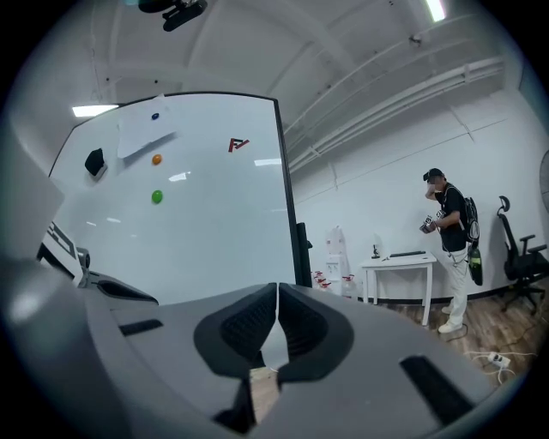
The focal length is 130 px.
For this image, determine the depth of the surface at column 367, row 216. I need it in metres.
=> It's 1.953 metres away.
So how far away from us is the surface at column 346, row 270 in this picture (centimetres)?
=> Its depth is about 204.3 centimetres.
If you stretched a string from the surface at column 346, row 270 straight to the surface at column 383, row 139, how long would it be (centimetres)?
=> About 241.5 centimetres apart.
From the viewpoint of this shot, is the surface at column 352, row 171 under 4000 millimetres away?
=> Yes
